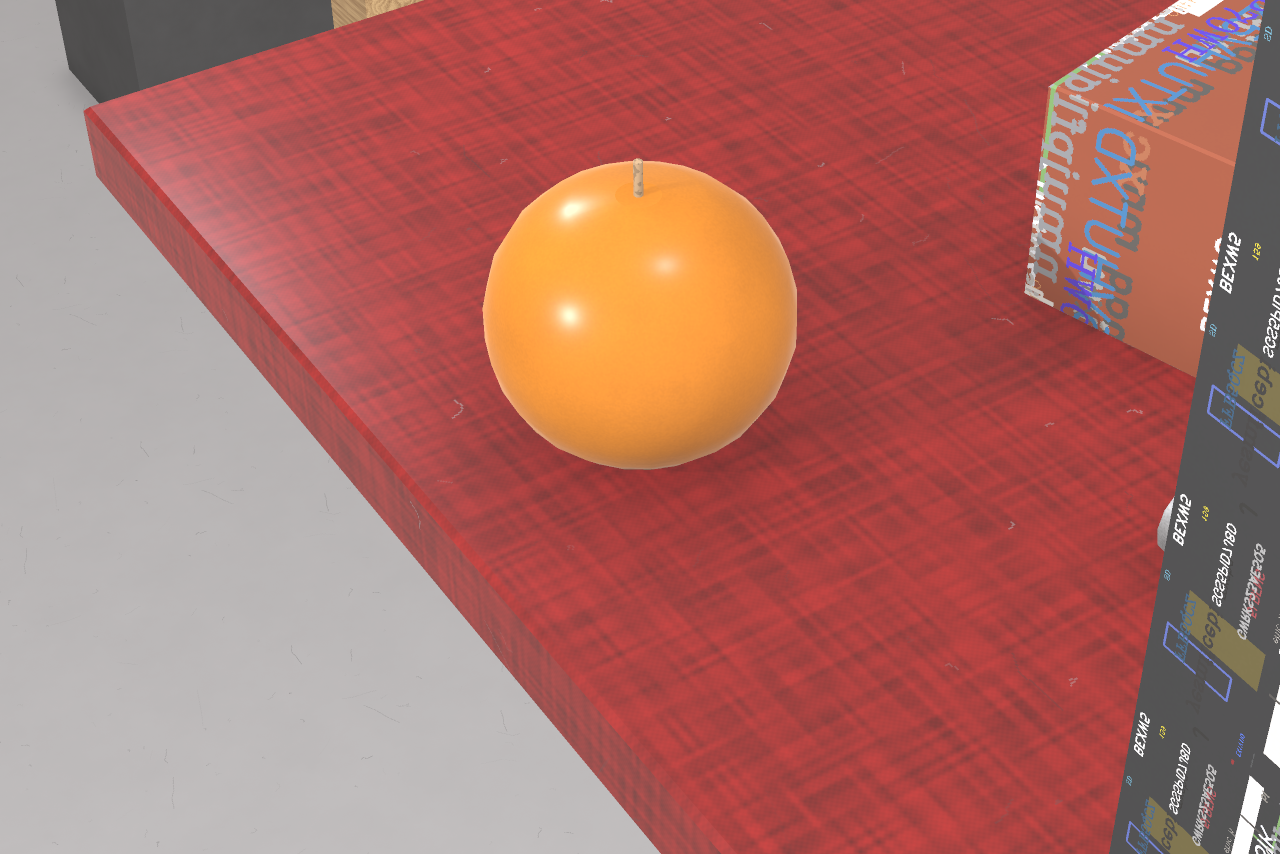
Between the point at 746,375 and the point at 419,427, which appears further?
the point at 419,427

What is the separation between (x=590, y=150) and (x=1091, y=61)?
6.90 inches

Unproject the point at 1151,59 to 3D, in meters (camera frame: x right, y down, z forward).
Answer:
(0.143, -0.103, 0.636)

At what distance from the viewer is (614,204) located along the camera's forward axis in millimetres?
578

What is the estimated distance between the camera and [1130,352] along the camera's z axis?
65.2 cm

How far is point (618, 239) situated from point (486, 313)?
0.153 feet

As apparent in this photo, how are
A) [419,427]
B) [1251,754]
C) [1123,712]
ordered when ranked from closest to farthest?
[1251,754], [1123,712], [419,427]

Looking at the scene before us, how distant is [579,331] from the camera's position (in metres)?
0.567

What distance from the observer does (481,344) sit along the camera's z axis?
0.659m

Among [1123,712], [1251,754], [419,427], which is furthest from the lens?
[419,427]

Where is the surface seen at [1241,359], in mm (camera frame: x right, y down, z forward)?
(97, -11, 365)

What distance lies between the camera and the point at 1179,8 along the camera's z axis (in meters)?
0.658

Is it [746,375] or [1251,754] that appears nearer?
[1251,754]

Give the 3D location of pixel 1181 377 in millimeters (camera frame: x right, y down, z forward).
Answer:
(153, -14, 643)

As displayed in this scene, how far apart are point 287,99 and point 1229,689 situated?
1.491 feet

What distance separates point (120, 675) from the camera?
6.078 ft

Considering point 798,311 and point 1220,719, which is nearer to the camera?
point 1220,719

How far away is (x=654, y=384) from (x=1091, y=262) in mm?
153

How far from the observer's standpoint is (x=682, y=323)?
565 mm

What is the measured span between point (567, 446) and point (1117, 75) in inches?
7.34

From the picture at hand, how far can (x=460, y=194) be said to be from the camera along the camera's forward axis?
719 mm

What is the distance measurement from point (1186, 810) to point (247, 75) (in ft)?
1.524

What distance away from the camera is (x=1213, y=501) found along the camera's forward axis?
0.384 meters
